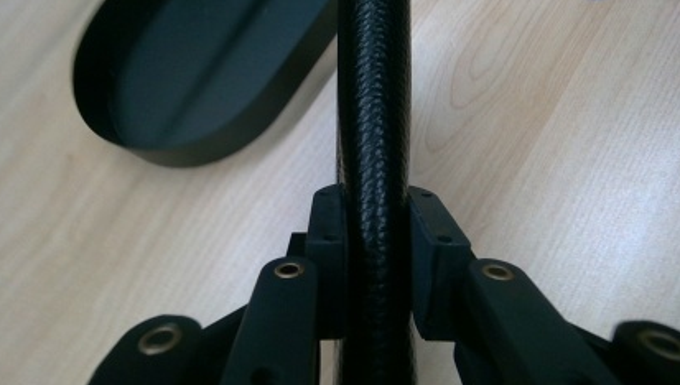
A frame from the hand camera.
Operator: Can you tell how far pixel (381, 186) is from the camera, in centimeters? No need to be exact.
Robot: 9 centimeters.
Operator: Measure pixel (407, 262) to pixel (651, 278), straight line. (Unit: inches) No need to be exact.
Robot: 6 inches.
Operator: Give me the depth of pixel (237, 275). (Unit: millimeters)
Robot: 203 millimeters.
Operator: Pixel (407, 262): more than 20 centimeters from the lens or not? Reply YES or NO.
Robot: NO.
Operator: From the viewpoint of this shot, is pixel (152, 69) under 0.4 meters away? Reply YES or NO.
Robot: YES.
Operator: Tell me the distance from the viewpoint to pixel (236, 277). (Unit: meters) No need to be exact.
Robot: 0.20 meters.
